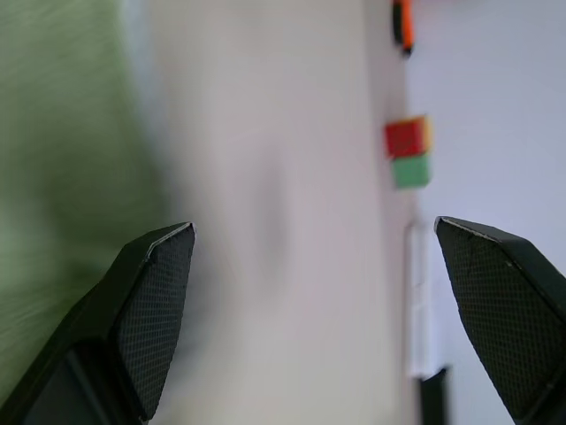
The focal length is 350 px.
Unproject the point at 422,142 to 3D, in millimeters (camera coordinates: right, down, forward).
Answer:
(167, -80, 406)

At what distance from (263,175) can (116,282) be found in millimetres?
132

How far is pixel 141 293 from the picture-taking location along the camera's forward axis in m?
0.064

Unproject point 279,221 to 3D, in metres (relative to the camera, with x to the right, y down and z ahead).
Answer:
(0.001, 0.006, 0.202)

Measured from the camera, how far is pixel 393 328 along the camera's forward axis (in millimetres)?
405

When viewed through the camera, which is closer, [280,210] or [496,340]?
[496,340]

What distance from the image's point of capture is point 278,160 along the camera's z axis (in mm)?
204

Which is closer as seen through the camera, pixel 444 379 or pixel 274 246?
pixel 274 246

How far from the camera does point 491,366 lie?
7.5 cm

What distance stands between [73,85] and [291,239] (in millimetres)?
142

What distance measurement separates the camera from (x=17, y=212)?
84 millimetres

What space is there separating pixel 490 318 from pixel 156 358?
0.232 feet

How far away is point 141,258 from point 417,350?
446mm

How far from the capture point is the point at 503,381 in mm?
70

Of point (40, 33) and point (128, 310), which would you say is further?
point (40, 33)

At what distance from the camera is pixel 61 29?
0.096 metres

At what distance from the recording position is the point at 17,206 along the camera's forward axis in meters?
0.084

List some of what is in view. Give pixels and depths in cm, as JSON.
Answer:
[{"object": "towel", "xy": [62, 134], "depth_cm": 9.4}]
